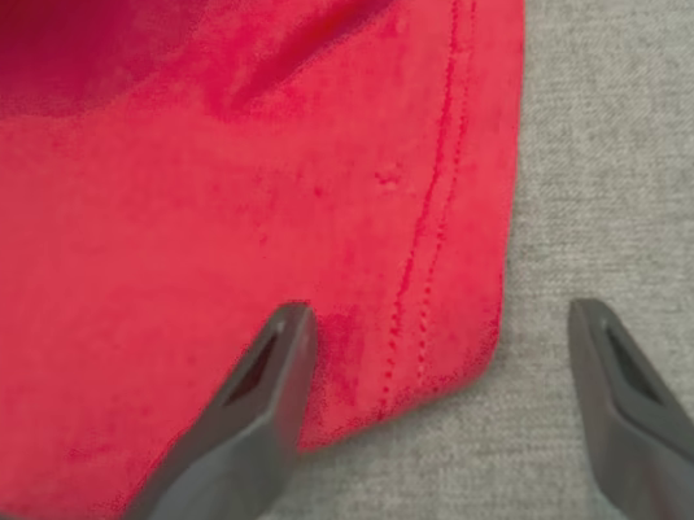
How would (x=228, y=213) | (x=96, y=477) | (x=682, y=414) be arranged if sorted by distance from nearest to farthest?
(x=682, y=414) → (x=96, y=477) → (x=228, y=213)

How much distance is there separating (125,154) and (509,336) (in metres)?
0.085

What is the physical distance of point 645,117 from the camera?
128mm

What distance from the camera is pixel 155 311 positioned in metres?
0.119

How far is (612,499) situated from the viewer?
8.3 cm

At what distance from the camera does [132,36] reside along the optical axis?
0.144m

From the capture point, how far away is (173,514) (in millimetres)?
72

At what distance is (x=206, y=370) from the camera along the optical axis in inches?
4.44

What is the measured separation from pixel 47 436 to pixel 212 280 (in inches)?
1.47

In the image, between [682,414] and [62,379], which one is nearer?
[682,414]

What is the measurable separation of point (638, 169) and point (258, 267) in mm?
77

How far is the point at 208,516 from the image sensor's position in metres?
0.073

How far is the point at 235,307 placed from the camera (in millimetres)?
118

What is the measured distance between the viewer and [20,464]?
0.111 m

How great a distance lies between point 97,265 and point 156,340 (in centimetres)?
2.0

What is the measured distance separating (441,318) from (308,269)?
0.087 feet

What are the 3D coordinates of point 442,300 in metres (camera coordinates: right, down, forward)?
(0.018, 0.007, 0.114)

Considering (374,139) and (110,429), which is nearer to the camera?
(110,429)

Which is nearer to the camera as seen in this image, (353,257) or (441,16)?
(353,257)

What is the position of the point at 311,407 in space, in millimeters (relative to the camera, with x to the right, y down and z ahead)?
(-6, 25, 110)

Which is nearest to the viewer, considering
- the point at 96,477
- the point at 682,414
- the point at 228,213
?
the point at 682,414

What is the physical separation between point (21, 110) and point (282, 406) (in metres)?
0.092

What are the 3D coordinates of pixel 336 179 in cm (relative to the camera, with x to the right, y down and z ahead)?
(-0.2, -1.6, 12.9)
